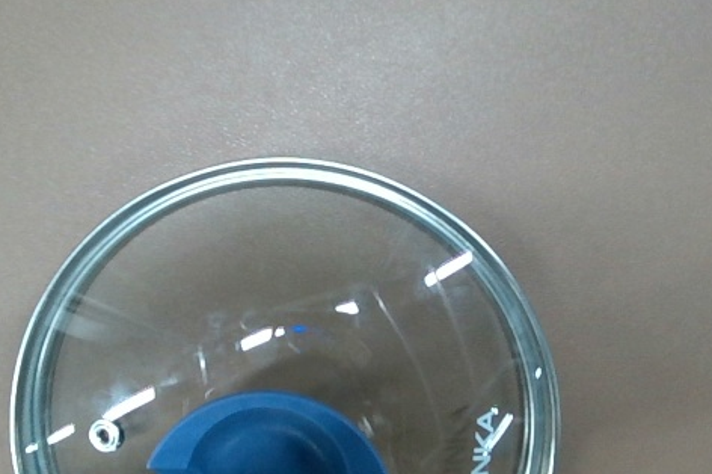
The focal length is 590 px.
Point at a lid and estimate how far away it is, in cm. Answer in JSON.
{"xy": [311, 280], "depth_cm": 17.9}
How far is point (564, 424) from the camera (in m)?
0.189
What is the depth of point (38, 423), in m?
0.186
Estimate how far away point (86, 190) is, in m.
0.181
